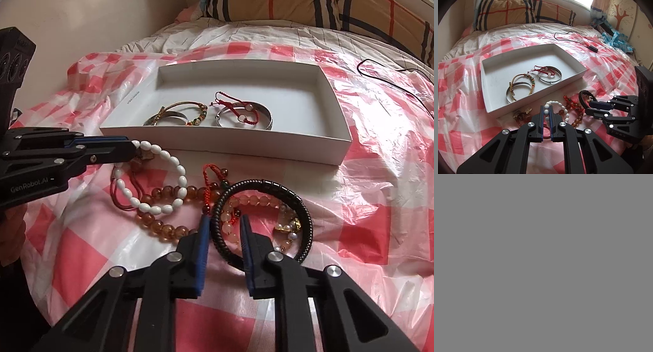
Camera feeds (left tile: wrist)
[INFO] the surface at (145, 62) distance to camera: 35.6 centimetres
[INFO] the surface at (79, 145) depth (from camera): 11.1 centimetres
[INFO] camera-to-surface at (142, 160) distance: 20.5 centimetres
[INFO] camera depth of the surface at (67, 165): 9.0 centimetres
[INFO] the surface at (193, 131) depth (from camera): 17.7 centimetres
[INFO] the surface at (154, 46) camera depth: 56.4 centimetres
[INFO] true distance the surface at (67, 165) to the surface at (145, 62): 37.5 centimetres
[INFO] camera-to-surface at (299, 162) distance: 17.3 centimetres
